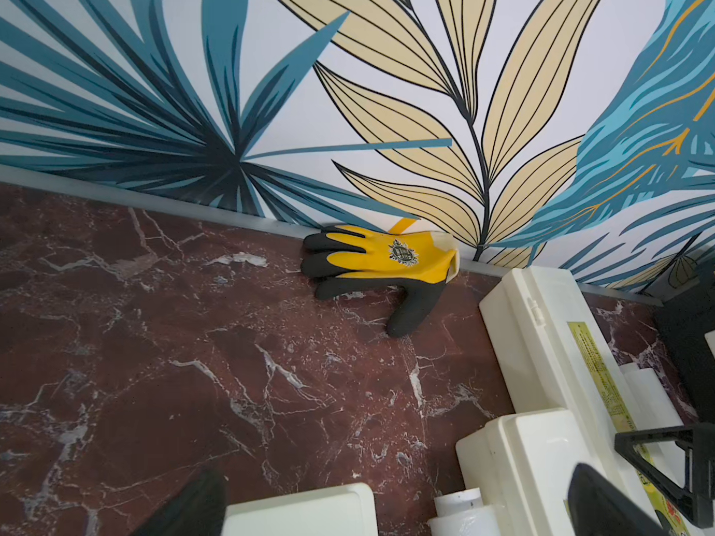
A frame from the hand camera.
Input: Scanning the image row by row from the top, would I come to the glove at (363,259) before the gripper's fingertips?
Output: Yes.
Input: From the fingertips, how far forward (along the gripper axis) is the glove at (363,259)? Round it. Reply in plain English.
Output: The axial distance from the jaws to the glove at (363,259) is 0.30 m.
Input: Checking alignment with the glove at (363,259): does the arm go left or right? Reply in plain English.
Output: Relative to the gripper, the glove at (363,259) is on the left.
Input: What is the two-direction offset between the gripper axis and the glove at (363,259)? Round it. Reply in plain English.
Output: In the gripper's frame, pointing the fingers straight at the glove at (363,259) calls for a shift of 0.04 m to the left and 0.07 m down.
